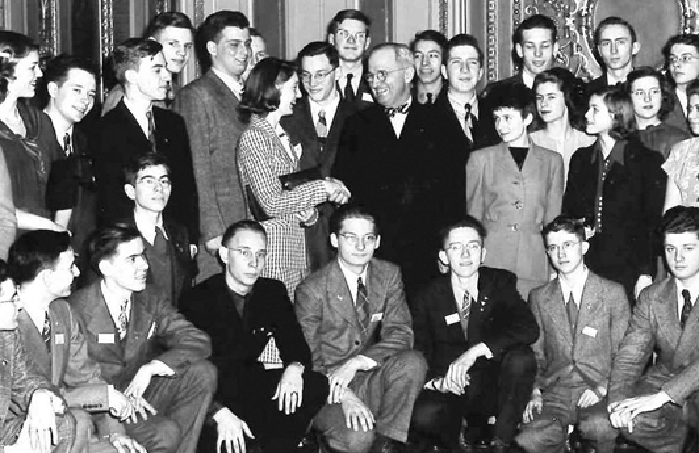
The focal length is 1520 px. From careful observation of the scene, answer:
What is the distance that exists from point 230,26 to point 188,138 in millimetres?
478

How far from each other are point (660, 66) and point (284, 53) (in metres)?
1.95

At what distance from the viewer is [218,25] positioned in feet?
18.2

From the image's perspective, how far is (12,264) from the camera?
434cm

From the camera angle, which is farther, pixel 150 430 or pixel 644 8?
pixel 644 8

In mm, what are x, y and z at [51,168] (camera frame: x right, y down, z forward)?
(-942, -183, 4883)

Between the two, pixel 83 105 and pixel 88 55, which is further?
pixel 88 55

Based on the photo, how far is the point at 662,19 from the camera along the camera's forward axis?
302 inches

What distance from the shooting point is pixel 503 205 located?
541 cm

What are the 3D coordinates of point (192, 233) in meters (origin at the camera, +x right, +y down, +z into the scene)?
(-0.54, 0.02, 5.27)

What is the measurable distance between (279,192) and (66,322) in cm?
104

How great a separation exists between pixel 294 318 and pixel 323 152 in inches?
29.3

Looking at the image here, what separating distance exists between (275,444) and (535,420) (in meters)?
0.86

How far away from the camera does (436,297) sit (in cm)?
521

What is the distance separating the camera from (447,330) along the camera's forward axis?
5.19 metres

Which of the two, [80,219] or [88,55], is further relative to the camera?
[88,55]

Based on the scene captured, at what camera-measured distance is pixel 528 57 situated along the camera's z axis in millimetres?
5874

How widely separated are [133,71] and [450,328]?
137cm

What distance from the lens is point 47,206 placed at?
193 inches

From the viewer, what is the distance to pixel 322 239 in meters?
5.55

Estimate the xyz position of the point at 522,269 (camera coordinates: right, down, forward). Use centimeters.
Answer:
(62, 16, 545)
